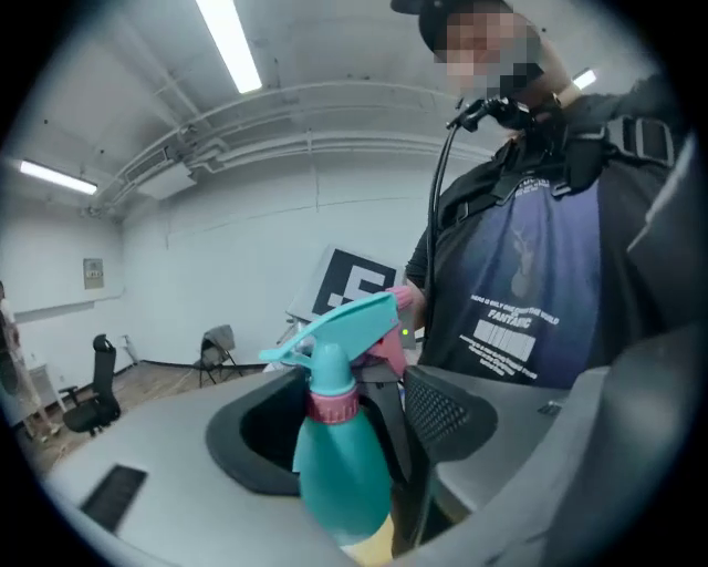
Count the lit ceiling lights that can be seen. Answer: Three lights
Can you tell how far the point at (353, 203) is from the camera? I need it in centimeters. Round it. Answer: about 235 cm
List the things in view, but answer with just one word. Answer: Bottle
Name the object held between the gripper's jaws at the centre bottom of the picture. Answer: A teal spray bottle
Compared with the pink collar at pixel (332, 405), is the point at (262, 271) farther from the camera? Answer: yes
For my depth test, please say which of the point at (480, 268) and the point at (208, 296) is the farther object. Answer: the point at (208, 296)
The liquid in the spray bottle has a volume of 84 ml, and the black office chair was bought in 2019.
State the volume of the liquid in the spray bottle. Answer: The liquid in the spray bottle has a volume of 84 ml.
